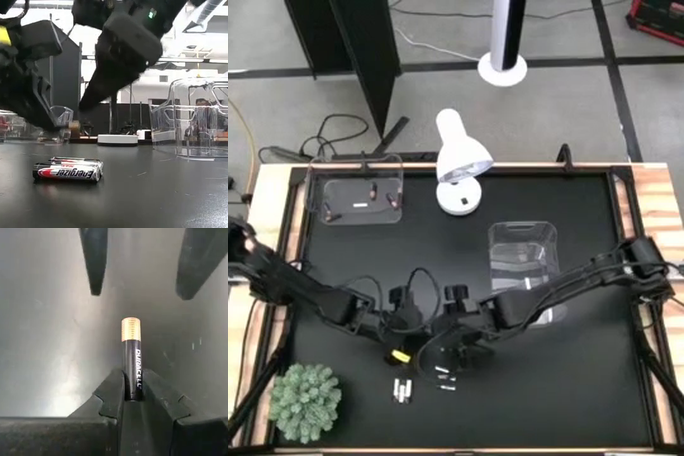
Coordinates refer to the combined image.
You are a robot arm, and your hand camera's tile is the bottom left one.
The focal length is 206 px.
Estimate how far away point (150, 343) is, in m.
0.160
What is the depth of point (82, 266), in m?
0.189
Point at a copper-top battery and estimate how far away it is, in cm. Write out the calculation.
Pixel: (131, 355)
Endpoints: (130, 317), (133, 399)
Size in the image = sqrt((133 - 130)^2 + (399 - 317)^2) = 82 px
Real size: about 4.4 cm
Distance = focal length * real size / size in the image = 206 * 4.4 / 82 = 11.1 cm
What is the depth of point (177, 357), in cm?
15.5
